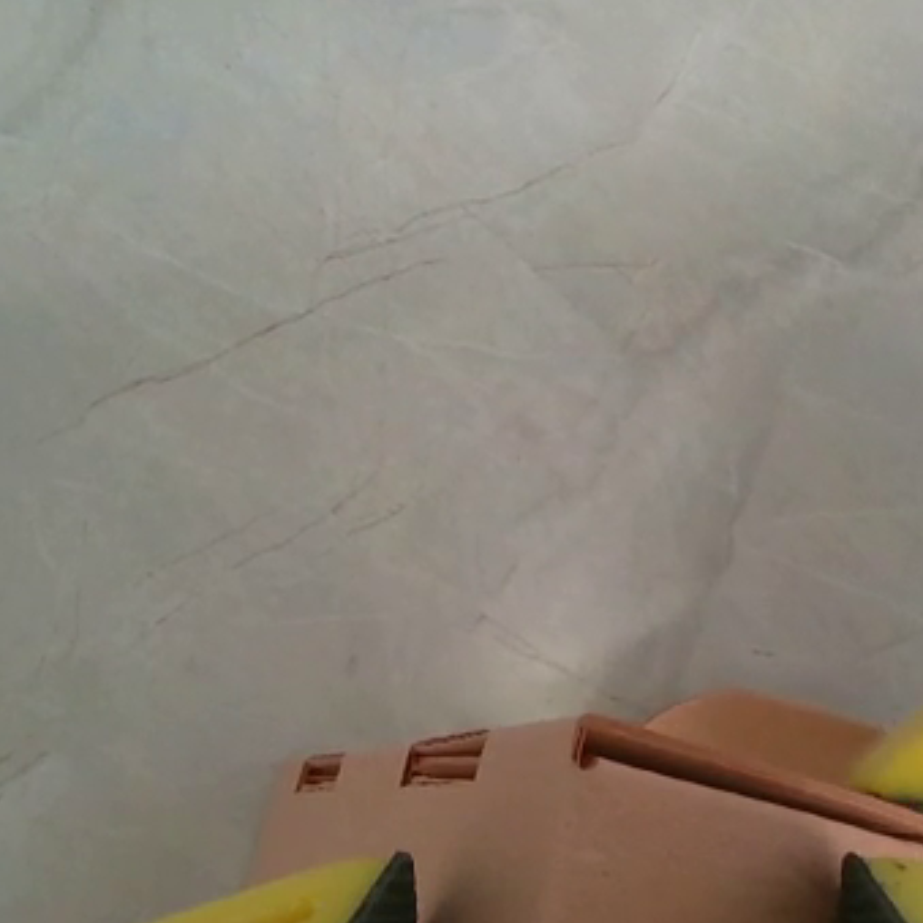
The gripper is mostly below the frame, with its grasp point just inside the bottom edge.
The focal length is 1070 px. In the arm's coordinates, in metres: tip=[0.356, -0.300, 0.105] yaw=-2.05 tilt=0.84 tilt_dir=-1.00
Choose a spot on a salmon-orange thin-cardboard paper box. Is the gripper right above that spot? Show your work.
Salmon-orange thin-cardboard paper box: pixel (578, 796)
Where the gripper would land: (625, 917)
Offset right in the picture: about -0.009 m
Offset up in the picture: about 0.010 m
Picture right, in the arm's axes = (cos(yaw), sin(yaw)) = (cos(-2.05), sin(-2.05)) = (-0.461, -0.887)
Picture up, in the arm's axes = (-sin(yaw), cos(yaw)) = (0.887, -0.461)
Move = offset right * picture right + offset up * picture up = -0.009 * (-0.461, -0.887) + 0.010 * (0.887, -0.461) = (0.013, 0.003) m
Target = tip + move = (0.356, -0.300) + (0.013, 0.003) = (0.369, -0.297) m
Length of the move = sqrt(0.013^2 + 0.003^2) = 0.013 m
Lined up (within 0.02 m)? 0.013 < 0.02, so yes
